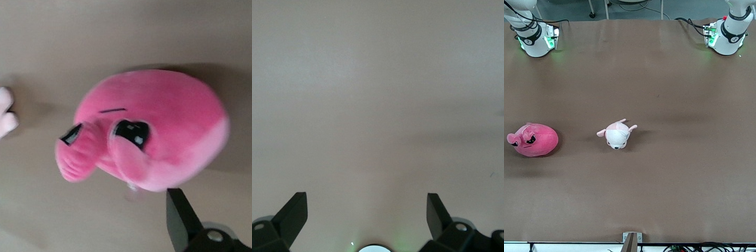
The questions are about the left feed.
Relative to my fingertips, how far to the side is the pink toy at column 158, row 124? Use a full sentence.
The lateral shift required before the jaws line up with the pink toy at column 158, row 124 is 6.7 centimetres to the right.

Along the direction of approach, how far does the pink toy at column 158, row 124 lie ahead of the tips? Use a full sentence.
For the fingertips to be even with the pink toy at column 158, row 124, the arm must advance 11.4 centimetres.

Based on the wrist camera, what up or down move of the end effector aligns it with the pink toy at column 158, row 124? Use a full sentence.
The TCP, moving up or down in the tool frame to center on the pink toy at column 158, row 124, needs to go 1.2 centimetres up.

